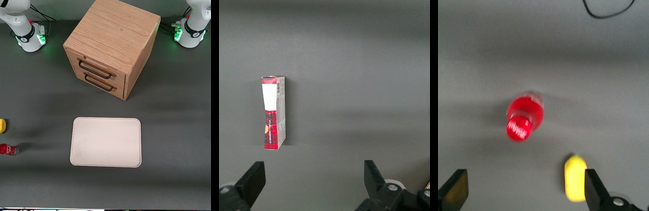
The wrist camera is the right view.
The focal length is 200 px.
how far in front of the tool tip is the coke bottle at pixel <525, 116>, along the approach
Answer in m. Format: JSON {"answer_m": 0.064}
